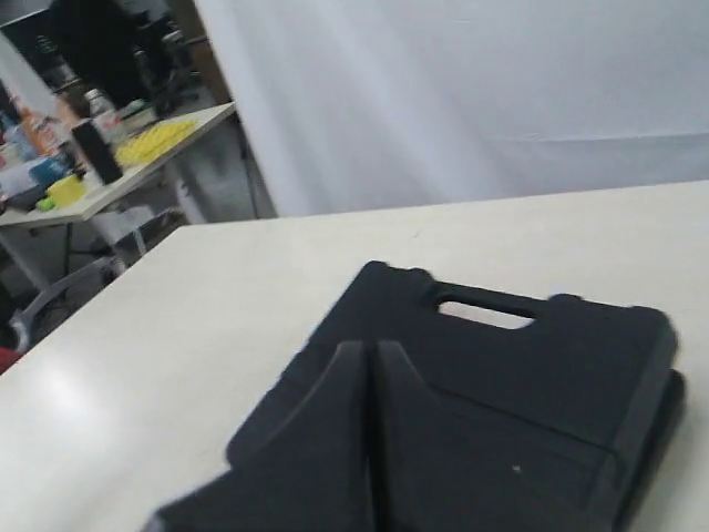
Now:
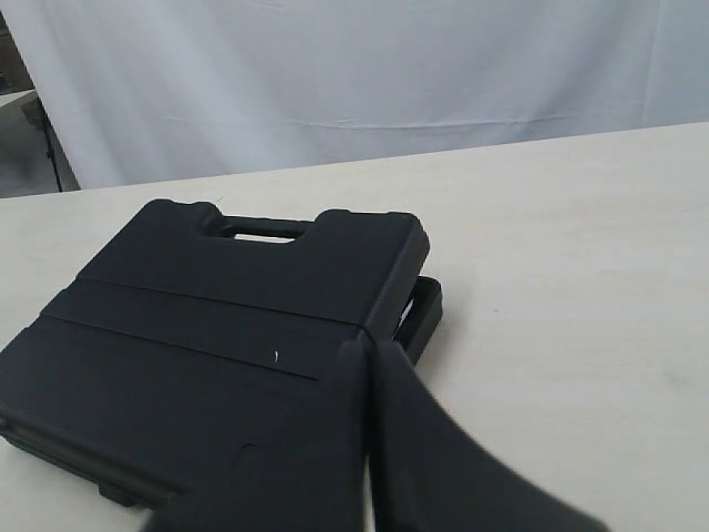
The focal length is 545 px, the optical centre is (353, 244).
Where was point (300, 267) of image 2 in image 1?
[531, 364]
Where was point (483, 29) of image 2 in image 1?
[704, 31]
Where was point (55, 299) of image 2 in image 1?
[294, 363]
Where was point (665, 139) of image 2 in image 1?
out of view
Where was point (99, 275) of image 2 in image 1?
[328, 342]
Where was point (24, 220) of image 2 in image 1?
[240, 247]
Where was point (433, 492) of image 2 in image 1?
on the gripper
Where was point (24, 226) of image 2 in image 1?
[241, 255]
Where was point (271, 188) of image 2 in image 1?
[466, 227]
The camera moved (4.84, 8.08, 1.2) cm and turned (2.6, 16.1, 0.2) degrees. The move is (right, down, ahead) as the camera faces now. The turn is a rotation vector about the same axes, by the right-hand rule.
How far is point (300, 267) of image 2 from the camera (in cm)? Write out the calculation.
In image 1: (531, 364)
Lens distortion: small
With the camera's turn undone = (531, 364) rotated by (-2.6, -16.1, -0.2) degrees = (373, 383)
Parallax in y = 383 - 267 = 116 px
Pixels from centre = 383 - 244 = 139 px
Depth = (focal length × move down - pixels from centre × move ahead) / parallax = (545 × 8.08 - 139 × 1.2) / 116 = (4403.6 - 166.8) / 116 = 4236.8 / 116 = 36.5 cm
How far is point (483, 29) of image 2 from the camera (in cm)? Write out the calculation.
In image 1: (704, 31)
Lens distortion: small
With the camera's turn undone = (704, 31) rotated by (-2.6, -16.1, -0.2) degrees = (512, 82)
Parallax in y = 82 - 29 = 53 px
Pixels from centre = 82 - 244 = -162 px
Depth = (focal length × move down - pixels from centre × move ahead) / parallax = (545 × 8.08 - (-162) × 1.2) / 53 = (4403.6 - (-194.4)) / 53 = 4598 / 53 = 86.8 cm
